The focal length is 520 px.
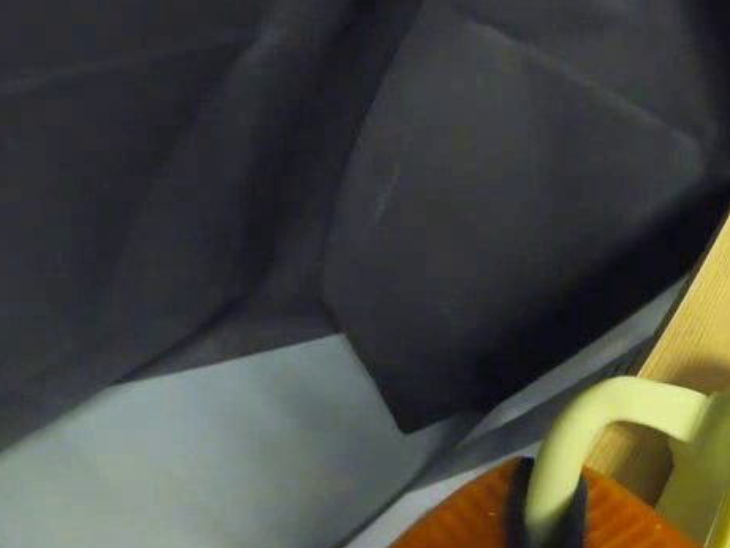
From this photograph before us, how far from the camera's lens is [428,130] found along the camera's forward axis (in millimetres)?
555

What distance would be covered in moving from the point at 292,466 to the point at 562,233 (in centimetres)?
58.3

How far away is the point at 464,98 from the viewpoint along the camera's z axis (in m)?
0.518

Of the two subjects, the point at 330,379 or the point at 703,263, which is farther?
the point at 330,379

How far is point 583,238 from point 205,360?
2.017ft

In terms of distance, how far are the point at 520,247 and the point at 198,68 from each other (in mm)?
442

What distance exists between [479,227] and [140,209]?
400 millimetres

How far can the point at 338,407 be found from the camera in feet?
2.753

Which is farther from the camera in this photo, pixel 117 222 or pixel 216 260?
pixel 216 260

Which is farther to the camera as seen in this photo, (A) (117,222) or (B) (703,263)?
(A) (117,222)

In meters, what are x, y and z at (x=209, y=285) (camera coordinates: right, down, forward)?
(-0.210, 0.019, 0.657)

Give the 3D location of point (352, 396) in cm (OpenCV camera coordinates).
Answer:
(-3.2, 23.5, 85.4)

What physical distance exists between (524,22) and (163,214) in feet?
1.419

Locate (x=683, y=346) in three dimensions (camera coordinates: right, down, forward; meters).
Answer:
(0.175, 0.050, 0.241)

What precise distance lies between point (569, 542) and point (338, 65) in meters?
0.492

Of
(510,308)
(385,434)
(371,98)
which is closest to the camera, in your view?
(371,98)

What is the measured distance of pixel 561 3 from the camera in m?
0.417

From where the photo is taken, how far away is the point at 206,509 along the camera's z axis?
2.289ft

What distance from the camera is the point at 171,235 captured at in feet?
1.761

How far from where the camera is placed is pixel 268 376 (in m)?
0.844

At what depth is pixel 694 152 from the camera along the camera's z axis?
446 mm

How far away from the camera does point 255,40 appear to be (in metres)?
0.385

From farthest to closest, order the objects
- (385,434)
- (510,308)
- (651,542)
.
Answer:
(385,434) > (510,308) > (651,542)
